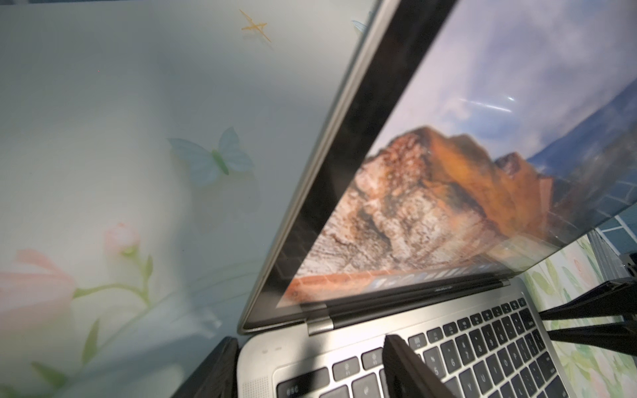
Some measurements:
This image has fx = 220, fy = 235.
### Is the laptop within 1 inch of the gripper's line of approach?
1) Yes
2) No
2)

